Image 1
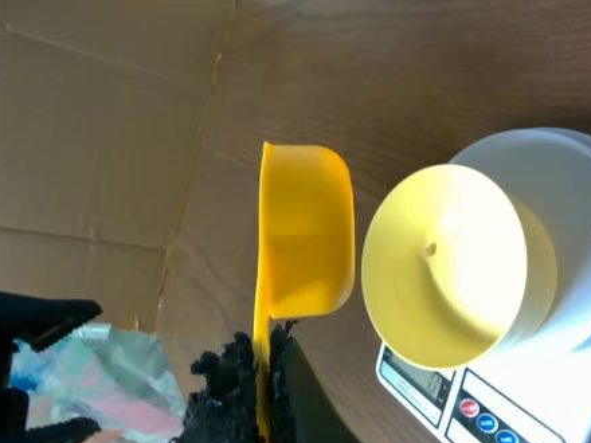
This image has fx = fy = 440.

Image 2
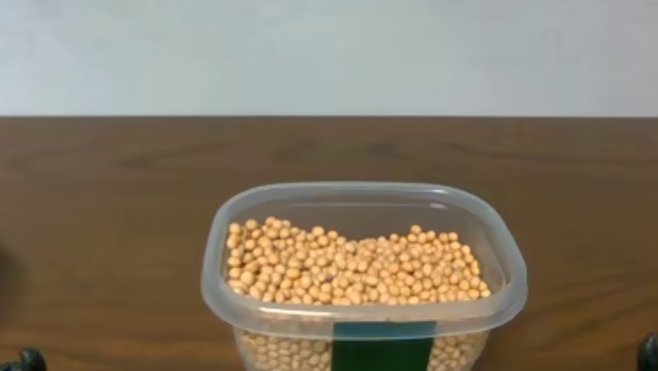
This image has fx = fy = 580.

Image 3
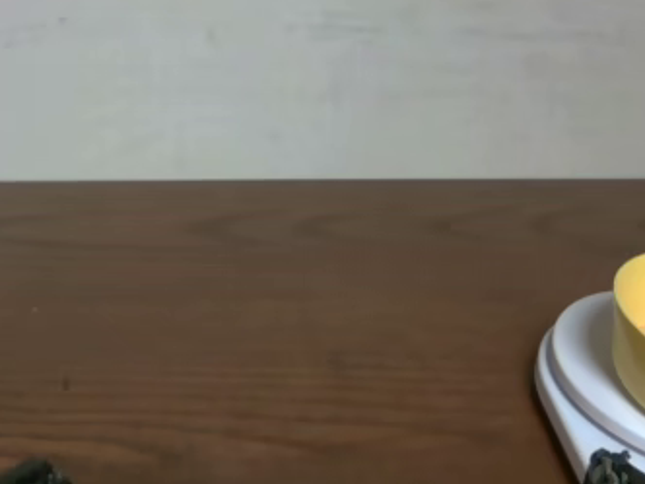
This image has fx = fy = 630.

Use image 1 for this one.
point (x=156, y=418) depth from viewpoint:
1110 mm
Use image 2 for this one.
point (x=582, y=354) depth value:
329 mm
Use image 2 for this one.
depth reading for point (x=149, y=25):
568 mm
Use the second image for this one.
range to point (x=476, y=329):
255 mm
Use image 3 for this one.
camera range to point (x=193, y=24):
547 mm
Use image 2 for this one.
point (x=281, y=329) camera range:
246 mm
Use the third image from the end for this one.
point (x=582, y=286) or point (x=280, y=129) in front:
Point (x=582, y=286)
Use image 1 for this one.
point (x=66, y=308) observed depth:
295 mm
